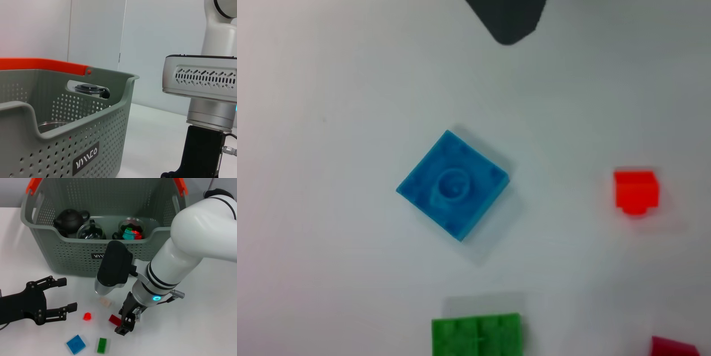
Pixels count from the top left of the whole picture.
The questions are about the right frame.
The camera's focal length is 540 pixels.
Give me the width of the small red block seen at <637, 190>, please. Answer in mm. 16 mm or so.
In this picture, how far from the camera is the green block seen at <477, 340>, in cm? Around 19.1 cm.
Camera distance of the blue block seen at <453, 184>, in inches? The depth is 8.3 in.
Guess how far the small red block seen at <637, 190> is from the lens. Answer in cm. 20.0 cm.
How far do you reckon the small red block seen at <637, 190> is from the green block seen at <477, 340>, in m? Best guess: 0.079 m.
